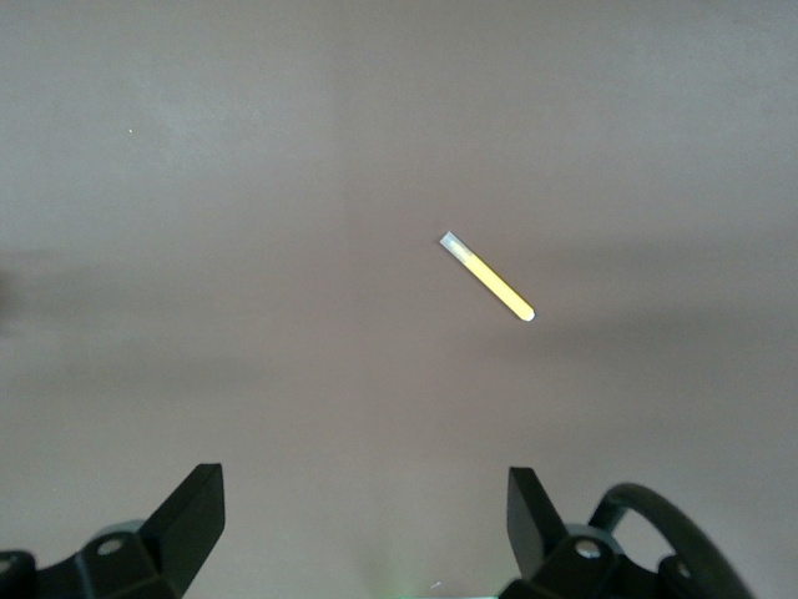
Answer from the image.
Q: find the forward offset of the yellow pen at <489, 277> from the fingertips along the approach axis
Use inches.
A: 14.1in.
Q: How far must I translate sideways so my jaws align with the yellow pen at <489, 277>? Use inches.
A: Right: 4.2in.
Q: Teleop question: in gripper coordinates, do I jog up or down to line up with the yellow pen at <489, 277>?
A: Up.
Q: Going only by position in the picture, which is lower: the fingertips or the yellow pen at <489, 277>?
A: The fingertips.
